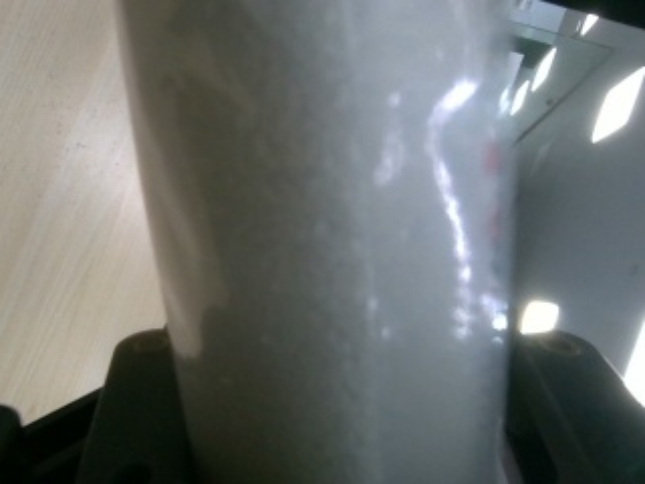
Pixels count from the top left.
**So how far away from us is point (x=146, y=271) in this picture? In metres, please. Format: JSON**
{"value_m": 0.35}

**Estimate the distance from the camera to point (x=529, y=186). In metres, please. Format: JSON**
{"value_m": 2.92}

**Work out how far point (x=613, y=113) is from the camera's viewpoint. In metres, please. Format: JSON**
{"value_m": 2.69}

**Which is farther out, point (x=583, y=317) or point (x=529, y=148)? Format: JSON**
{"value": "point (x=529, y=148)"}

**I need to know if point (x=595, y=392) is closer than 0.1 metres to the camera. Format: JSON**
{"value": true}

